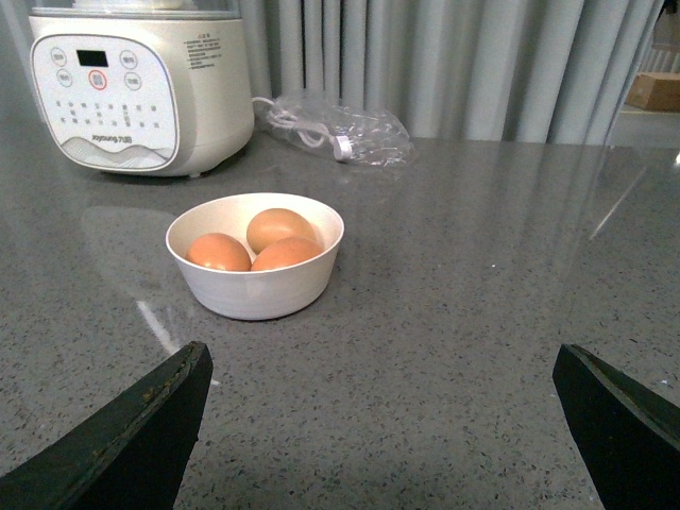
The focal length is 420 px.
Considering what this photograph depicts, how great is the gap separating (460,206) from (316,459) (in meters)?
0.33

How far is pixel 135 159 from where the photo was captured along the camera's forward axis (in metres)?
0.45

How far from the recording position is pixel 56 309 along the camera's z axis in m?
0.28

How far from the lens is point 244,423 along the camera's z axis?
0.686 ft

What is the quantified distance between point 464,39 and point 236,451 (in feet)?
2.15

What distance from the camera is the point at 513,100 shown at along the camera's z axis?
2.206 feet

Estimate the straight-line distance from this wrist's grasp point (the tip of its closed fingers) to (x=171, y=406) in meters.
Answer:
0.04

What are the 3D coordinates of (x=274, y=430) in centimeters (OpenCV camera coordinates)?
(-3.2, 8.3, 20.5)

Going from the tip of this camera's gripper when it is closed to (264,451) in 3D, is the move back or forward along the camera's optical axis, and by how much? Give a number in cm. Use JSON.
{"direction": "forward", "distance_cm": 9.6}

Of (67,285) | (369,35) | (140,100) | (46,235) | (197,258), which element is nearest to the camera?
(197,258)

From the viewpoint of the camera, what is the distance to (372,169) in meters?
0.54

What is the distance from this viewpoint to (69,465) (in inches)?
2.41

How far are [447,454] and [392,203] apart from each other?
296 millimetres

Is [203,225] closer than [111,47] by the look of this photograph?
Yes

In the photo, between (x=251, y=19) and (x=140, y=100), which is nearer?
(x=140, y=100)

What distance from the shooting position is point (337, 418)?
0.21m

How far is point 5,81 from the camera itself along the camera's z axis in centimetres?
69.6

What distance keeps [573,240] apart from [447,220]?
114 millimetres

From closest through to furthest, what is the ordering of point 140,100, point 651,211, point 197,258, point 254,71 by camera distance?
point 197,258
point 140,100
point 651,211
point 254,71

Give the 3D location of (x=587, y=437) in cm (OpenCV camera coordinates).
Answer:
(5.2, 3.8, 8.9)

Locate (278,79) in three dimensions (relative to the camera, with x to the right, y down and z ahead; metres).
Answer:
(-0.100, -0.290, 0.676)

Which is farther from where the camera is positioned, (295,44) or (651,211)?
(295,44)

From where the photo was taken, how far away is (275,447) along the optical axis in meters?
0.20

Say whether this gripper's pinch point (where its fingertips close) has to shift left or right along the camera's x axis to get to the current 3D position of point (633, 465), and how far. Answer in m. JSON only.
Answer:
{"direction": "right", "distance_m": 0.046}

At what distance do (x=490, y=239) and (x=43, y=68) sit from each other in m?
0.46

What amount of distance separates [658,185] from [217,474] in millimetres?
584

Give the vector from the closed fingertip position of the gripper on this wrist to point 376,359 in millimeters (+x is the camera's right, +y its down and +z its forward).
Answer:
(13, 36, 148)
